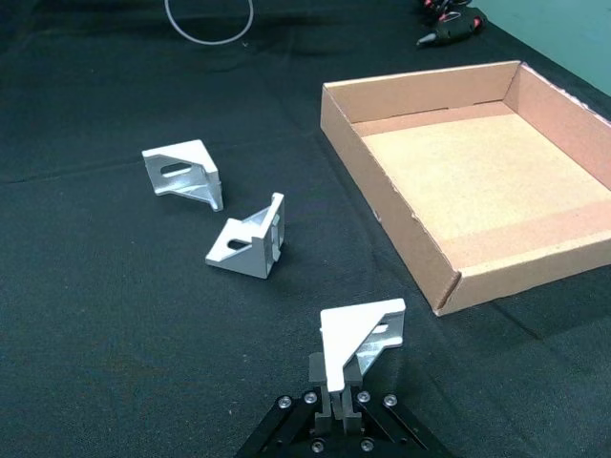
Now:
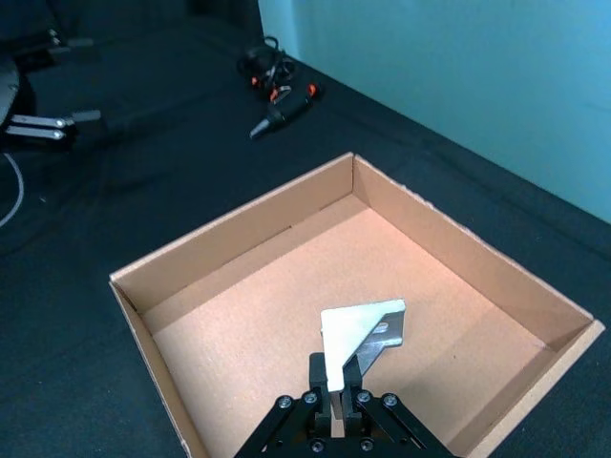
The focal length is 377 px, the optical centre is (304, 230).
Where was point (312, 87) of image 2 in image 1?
[477, 20]
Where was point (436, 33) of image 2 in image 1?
[594, 14]
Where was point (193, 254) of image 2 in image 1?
[379, 94]
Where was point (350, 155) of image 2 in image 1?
[517, 62]
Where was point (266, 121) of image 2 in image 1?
[434, 35]
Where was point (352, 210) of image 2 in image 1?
[501, 111]
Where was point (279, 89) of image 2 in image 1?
[448, 13]
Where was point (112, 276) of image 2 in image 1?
[326, 84]
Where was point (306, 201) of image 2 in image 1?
[469, 90]
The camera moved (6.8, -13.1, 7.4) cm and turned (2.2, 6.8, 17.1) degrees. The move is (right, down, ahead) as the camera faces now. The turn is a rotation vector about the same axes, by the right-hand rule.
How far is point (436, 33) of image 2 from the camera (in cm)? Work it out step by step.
Match in image 1: (594, 14)
Lens distortion: small
Corrected for the turn = (594, 14) rotated by (-2.2, -6.8, -17.1) degrees = (458, -16)
Parallax in y = -16 - 33 = -49 px
Pixels from centre = -16 - 230 = -246 px
Depth = (focal length * move down - pixels from centre * move ahead) / parallax = (377 * (-13.1) - (-246) * 7.4) / (-49) = (-4938.7 - (-1820.4)) / (-49) = -3118.3 / (-49) = 63.6 cm
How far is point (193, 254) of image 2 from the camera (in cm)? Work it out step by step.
Match in image 1: (379, 94)
Lens distortion: small
Corrected for the turn = (379, 94) rotated by (-2.2, -6.8, -17.1) degrees = (293, 102)
Parallax in y = 102 - 254 = -152 px
Pixels from centre = 102 - 230 = -128 px
Depth = (focal length * move down - pixels from centre * move ahead) / parallax = (377 * (-13.1) - (-128) * 7.4) / (-152) = (-4938.7 - (-947.2)) / (-152) = -3991.5 / (-152) = 26.3 cm
